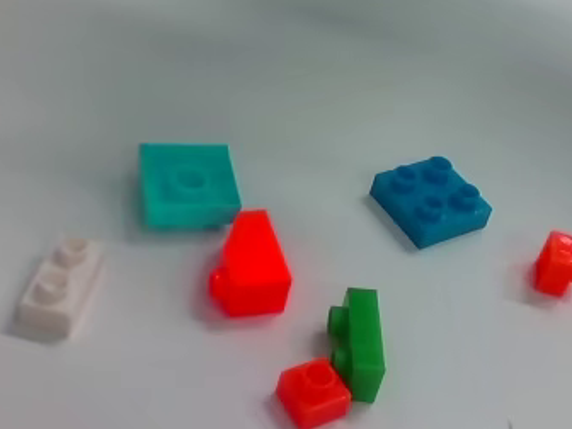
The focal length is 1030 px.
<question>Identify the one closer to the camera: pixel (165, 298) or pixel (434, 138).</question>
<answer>pixel (165, 298)</answer>
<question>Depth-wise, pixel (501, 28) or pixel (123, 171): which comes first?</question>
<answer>pixel (123, 171)</answer>
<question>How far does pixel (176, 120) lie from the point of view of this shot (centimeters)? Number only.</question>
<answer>39.1</answer>
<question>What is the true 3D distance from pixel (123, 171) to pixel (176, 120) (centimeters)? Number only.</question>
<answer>3.6</answer>
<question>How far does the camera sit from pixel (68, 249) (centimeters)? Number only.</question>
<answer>31.8</answer>
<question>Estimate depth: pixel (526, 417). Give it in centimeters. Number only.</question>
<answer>31.8</answer>
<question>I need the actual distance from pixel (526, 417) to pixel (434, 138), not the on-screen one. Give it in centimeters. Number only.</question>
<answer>13.1</answer>
